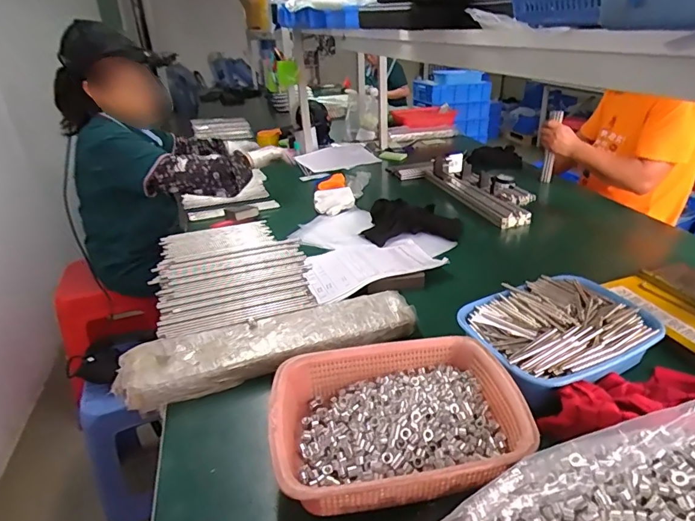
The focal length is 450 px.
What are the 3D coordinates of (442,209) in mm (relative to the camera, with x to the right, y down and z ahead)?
(311, -167, 1422)

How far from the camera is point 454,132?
1.97 meters

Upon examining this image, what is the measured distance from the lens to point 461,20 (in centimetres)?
59.8

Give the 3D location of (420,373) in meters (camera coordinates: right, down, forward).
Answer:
(0.105, 0.161, 0.625)

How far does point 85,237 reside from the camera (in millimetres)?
1301

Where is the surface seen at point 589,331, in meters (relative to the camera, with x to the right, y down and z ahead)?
(0.347, 0.102, 0.605)

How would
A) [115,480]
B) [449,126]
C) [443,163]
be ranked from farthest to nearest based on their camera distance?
[449,126] → [443,163] → [115,480]

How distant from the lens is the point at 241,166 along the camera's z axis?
47.79 inches

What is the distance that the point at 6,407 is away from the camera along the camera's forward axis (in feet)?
5.30

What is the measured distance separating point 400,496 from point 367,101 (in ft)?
6.11

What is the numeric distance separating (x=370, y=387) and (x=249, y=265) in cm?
35.3

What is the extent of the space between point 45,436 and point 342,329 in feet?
4.38

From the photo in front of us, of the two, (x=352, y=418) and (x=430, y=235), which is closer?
(x=352, y=418)

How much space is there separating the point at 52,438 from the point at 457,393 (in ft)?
4.85

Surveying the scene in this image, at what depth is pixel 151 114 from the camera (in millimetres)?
1326

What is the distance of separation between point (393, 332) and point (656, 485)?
1.389 ft

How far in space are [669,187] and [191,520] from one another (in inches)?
59.19

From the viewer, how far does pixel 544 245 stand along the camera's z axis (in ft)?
4.46

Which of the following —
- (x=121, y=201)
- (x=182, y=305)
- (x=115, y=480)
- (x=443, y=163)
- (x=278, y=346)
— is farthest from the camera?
(x=443, y=163)

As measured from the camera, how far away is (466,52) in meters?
0.56

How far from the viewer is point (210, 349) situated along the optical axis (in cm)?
69.1

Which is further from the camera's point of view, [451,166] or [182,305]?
[451,166]

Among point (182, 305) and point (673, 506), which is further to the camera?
point (182, 305)
